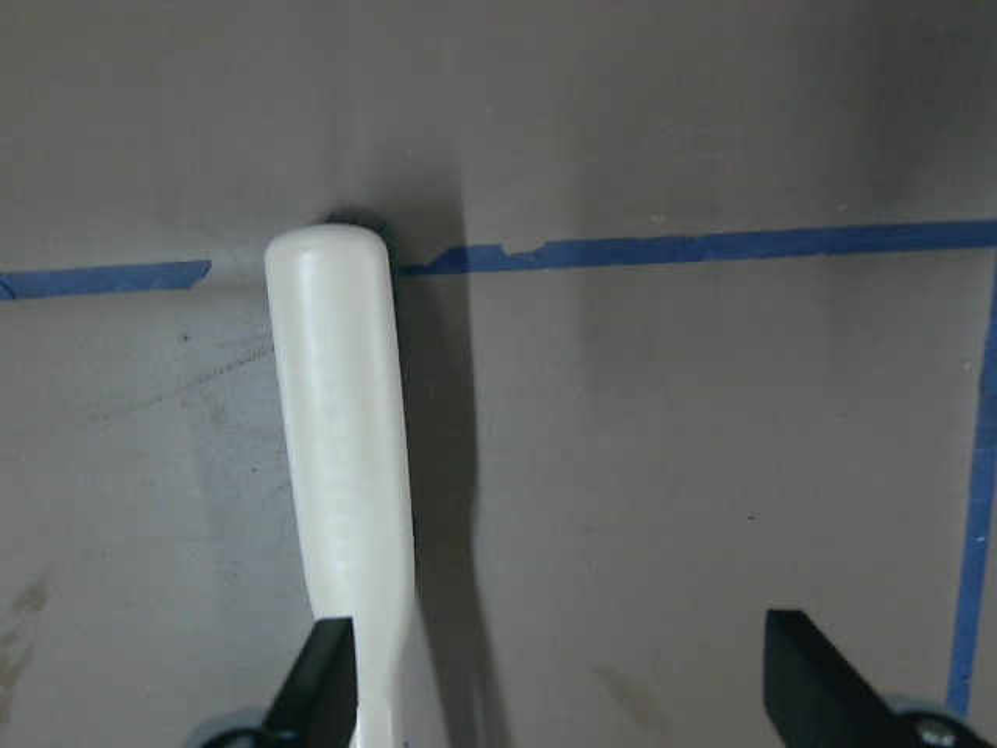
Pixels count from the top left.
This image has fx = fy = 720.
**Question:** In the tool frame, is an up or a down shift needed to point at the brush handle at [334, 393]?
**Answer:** Move the gripper up.

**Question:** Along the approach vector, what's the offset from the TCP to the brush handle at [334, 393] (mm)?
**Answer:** 84 millimetres more.

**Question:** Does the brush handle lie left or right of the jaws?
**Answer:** Left, I think.

